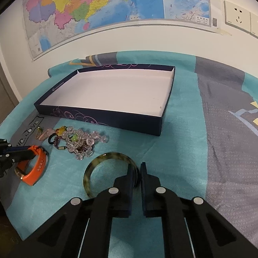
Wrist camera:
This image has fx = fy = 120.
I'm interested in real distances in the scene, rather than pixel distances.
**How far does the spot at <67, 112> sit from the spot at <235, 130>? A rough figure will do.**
The spot at <67, 112> lies at a distance from the spot at <235, 130> of about 0.28 metres.

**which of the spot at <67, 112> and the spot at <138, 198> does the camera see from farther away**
When the spot at <67, 112> and the spot at <138, 198> are compared by camera distance, the farther is the spot at <67, 112>.

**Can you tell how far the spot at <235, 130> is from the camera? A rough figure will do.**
Relative to the camera, the spot at <235, 130> sits at a depth of 0.14 metres.

